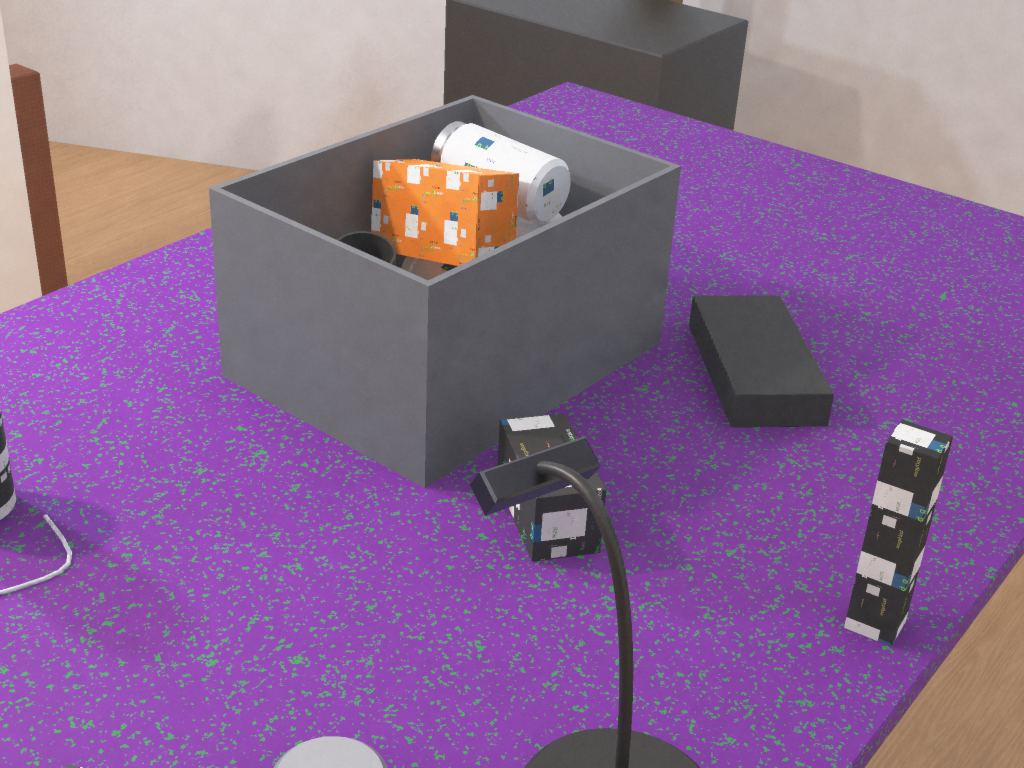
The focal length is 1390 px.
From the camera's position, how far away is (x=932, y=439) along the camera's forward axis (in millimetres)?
1102

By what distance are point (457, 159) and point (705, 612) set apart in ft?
1.998

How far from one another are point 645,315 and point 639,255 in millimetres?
87

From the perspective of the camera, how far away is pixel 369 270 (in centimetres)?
127.4

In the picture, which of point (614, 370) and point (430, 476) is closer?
point (430, 476)

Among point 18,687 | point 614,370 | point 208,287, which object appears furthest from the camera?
point 208,287

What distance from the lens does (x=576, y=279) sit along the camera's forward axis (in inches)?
55.83

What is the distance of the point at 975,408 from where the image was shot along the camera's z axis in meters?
1.520

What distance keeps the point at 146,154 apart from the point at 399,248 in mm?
2946

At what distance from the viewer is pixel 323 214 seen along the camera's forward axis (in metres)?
1.521

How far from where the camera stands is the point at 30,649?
3.699 feet

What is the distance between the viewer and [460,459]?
1.374 meters

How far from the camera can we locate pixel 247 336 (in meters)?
1.443

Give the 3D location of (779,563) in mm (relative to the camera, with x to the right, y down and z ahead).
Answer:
(245, 164, 1270)

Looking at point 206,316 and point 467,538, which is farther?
point 206,316

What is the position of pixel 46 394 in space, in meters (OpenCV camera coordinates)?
(-0.488, 0.011, 1.455)

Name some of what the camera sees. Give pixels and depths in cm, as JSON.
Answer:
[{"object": "box", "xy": [897, 530], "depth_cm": 112.7}]

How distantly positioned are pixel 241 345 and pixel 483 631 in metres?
0.459
